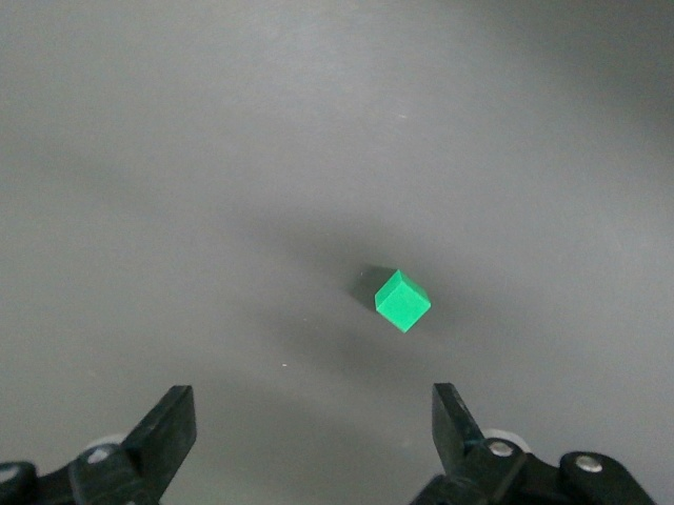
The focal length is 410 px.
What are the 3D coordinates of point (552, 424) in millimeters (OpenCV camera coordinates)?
(223, 176, 425)

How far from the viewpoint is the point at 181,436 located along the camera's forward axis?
0.139m

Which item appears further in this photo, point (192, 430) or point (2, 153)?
point (2, 153)

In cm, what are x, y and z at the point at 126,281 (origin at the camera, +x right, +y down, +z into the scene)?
(-20.8, 2.4, 39.6)

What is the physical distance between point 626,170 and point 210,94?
0.368m

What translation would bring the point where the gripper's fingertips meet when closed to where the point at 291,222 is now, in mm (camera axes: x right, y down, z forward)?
(-35, -94, 212)

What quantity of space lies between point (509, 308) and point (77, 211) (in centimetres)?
41.9

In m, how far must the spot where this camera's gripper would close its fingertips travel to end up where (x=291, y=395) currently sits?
0.277

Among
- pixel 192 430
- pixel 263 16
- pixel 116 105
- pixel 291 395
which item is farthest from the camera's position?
pixel 291 395

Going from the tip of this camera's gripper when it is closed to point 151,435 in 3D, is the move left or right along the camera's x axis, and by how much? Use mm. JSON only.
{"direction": "left", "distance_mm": 44}

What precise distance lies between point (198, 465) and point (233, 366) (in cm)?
13.5

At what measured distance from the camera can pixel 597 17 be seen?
323 mm

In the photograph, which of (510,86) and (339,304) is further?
(339,304)

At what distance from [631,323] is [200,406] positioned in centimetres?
44.3

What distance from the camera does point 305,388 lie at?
423 millimetres

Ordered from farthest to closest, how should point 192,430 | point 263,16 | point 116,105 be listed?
point 116,105
point 263,16
point 192,430

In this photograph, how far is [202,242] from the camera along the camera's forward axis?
383mm

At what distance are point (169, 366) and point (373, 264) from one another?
23.6cm

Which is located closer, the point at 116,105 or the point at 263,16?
the point at 263,16

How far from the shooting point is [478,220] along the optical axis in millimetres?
370

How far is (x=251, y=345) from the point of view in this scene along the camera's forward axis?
0.411 m

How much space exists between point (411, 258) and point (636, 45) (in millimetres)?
251

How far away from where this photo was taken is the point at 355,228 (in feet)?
1.235

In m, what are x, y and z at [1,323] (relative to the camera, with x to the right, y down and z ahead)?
(-0.345, 0.068, 0.412)

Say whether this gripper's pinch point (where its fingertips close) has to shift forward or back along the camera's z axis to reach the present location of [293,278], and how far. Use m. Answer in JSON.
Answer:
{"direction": "forward", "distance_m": 0.227}

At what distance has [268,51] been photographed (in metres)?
0.337

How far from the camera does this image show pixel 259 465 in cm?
45.0
